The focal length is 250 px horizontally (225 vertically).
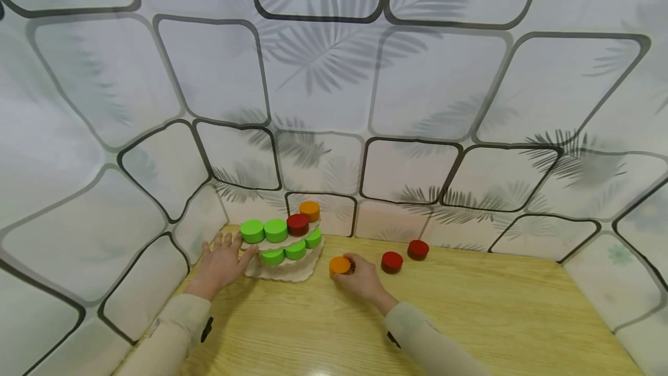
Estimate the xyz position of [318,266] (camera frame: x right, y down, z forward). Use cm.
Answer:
(-3.8, 22.7, 65.0)

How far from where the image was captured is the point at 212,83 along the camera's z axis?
472 mm

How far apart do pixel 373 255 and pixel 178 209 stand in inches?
19.57

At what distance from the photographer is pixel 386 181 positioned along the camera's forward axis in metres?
0.577

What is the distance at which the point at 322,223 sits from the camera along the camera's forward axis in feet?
2.406

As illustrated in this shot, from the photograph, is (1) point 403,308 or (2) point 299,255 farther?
(2) point 299,255

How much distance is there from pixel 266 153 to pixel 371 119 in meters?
0.247

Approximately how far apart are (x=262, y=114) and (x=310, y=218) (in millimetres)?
286

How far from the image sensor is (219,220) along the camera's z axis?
28.93 inches

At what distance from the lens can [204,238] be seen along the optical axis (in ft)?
2.214

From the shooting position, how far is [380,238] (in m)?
0.743

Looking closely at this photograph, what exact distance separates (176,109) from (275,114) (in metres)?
0.205

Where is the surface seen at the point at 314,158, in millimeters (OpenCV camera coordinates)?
(-41, -72, 565)

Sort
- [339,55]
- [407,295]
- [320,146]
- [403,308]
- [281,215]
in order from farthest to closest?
[281,215], [407,295], [320,146], [403,308], [339,55]

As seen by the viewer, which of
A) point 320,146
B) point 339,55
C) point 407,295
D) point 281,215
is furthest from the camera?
point 281,215

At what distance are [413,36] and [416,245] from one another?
54.1 cm

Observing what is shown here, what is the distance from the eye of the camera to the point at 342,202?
66.6 centimetres

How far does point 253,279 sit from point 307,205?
0.240 m

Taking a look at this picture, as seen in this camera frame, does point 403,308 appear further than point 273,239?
No

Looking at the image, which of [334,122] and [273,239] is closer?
[334,122]

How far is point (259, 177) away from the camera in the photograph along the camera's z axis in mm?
614

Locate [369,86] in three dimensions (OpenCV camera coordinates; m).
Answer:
(0.063, -0.195, 0.434)

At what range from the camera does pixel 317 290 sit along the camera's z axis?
607mm
